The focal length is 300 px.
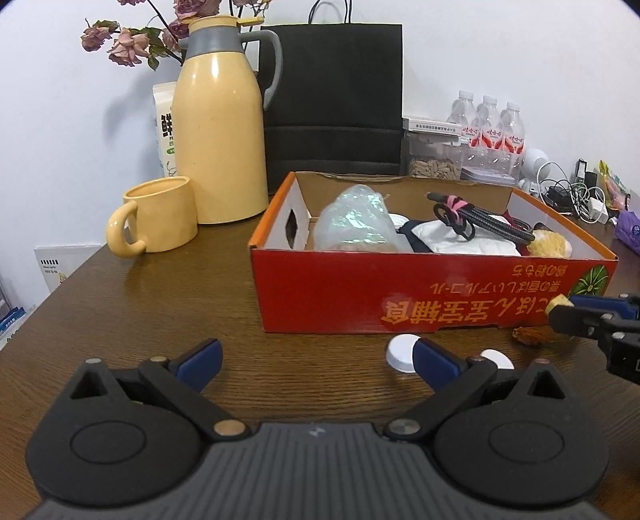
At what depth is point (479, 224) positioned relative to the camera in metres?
0.227

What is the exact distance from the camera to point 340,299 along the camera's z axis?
7.73 inches

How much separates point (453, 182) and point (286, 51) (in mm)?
361

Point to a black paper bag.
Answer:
(332, 100)

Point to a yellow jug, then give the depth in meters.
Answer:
(220, 132), 0.355 meters

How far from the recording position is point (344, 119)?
0.474 metres

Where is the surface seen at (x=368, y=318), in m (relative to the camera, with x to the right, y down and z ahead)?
(0.035, 0.036, 0.205)

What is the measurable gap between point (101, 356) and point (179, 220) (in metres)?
0.203

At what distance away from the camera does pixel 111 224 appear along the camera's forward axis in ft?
0.899

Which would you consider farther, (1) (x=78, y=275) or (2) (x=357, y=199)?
(1) (x=78, y=275)

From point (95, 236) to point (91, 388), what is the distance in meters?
0.898

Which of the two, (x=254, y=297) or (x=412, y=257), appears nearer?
(x=412, y=257)

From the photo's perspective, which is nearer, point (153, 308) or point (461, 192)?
point (153, 308)

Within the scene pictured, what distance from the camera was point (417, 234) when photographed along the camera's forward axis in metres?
0.271

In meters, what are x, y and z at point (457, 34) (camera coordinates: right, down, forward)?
(0.304, -0.508, 0.451)

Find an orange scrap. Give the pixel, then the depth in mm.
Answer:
(530, 334), 189 mm

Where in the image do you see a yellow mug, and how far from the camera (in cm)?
[160, 216], 32.2 cm

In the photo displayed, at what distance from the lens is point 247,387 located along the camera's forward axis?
0.577ft

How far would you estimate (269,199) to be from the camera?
510 mm

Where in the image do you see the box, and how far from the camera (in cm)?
(360,292), 19.3 cm

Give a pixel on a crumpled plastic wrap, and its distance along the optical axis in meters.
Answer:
(354, 224), 0.182 meters

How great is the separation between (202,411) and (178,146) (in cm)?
40.2

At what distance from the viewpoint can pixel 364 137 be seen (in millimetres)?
483
